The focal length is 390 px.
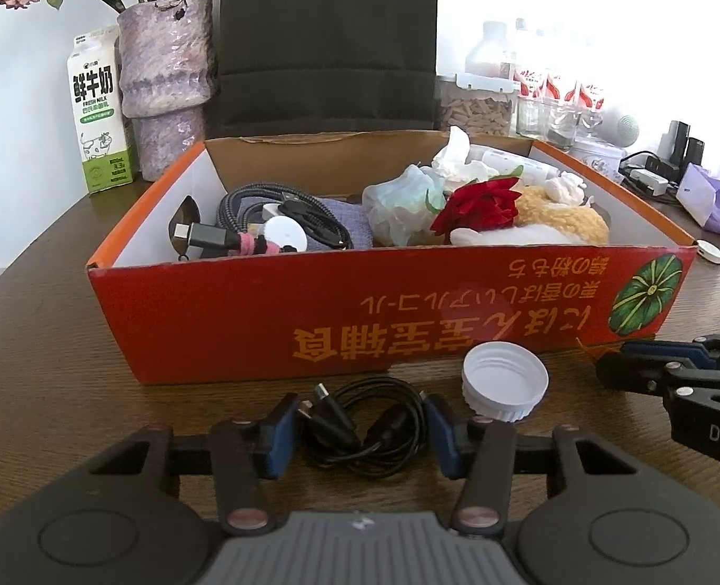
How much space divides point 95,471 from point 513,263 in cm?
16.3

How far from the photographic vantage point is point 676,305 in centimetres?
24.4

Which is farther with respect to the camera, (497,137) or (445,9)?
(445,9)

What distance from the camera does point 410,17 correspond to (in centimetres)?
36.7

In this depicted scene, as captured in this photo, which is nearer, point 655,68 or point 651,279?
point 651,279

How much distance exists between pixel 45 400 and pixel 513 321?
0.848 ft

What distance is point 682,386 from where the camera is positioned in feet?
0.363

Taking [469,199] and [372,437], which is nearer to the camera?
[372,437]

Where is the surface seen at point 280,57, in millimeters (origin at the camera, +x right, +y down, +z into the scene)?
(-93, -274, 392)

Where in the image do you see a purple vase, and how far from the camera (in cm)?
(166, 86), 37.8 cm

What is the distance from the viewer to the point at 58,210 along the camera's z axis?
0.553 m

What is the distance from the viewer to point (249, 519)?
56mm

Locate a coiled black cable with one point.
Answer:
(395, 418)

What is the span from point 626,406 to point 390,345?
0.132 meters

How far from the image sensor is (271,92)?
0.413 meters

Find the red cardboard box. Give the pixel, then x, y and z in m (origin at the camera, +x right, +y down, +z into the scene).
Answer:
(368, 318), at (0.004, 0.011, 0.167)

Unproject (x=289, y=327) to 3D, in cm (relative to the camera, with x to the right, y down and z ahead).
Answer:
(-3.0, 1.5, 16.5)

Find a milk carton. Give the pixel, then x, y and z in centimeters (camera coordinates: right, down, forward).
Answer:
[100,112], at (-34.6, -24.3, 40.0)

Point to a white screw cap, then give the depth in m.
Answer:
(505, 381), 0.169 m

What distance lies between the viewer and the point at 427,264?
0.153 m

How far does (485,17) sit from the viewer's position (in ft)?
1.510

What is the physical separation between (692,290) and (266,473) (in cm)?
37.3
